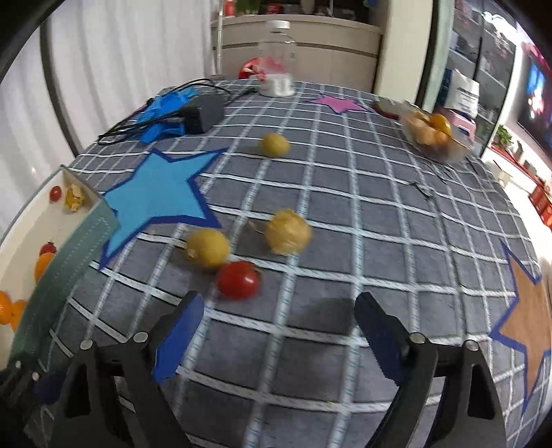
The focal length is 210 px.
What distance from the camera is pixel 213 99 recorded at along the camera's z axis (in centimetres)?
23.7

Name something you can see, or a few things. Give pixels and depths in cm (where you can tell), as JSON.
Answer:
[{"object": "clear bottle", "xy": [278, 59]}, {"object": "husked physalis", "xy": [288, 233], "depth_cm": 12.4}, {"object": "red tomato", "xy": [239, 280], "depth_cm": 10.8}, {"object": "yellow fruit", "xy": [208, 248], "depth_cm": 11.6}]

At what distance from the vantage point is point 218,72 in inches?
43.73

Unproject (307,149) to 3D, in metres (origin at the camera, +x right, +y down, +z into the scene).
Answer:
(0.031, -0.093, 0.215)

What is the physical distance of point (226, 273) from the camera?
11.1 centimetres

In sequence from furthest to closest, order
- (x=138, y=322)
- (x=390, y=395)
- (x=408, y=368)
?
(x=138, y=322), (x=390, y=395), (x=408, y=368)

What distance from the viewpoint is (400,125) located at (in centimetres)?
28.7

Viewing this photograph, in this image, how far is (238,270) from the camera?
0.361 feet

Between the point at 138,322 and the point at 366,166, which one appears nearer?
the point at 138,322

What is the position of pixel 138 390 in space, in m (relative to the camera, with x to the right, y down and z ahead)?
(-0.041, 0.045, 0.039)

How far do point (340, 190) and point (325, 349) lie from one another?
0.13 meters

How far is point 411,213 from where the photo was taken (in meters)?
0.16

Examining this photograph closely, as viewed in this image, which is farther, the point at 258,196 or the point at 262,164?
the point at 262,164

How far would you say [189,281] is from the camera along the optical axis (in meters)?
0.12

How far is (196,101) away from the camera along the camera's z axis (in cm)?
23.0

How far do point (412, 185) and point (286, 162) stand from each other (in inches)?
5.21

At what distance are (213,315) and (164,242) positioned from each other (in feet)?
0.23

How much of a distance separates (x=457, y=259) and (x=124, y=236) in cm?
28.1
